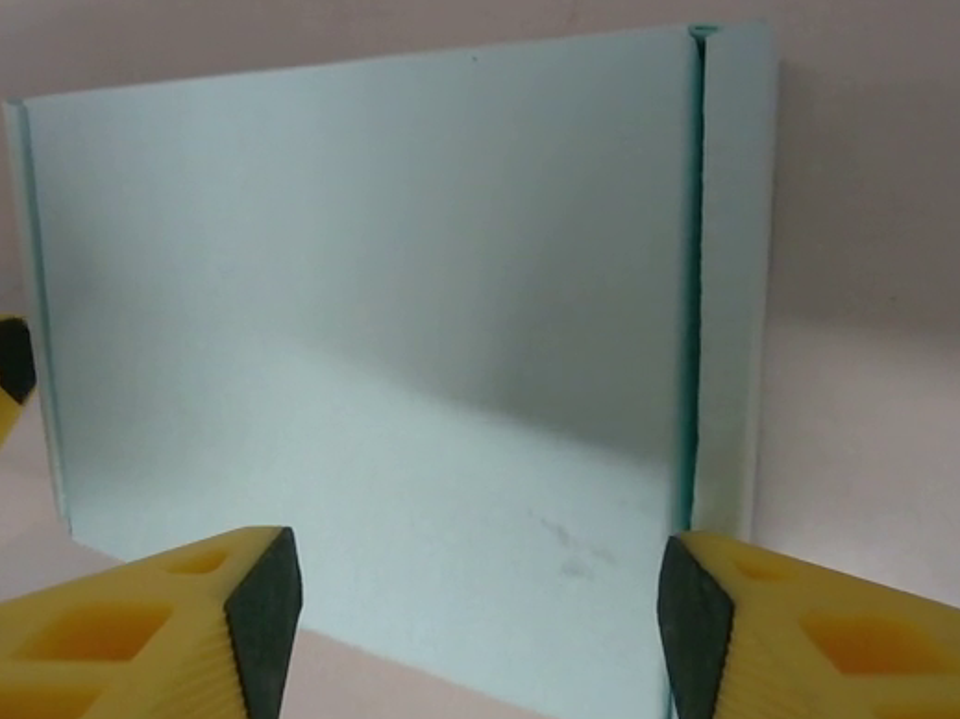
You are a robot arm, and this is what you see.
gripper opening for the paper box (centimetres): 10.5
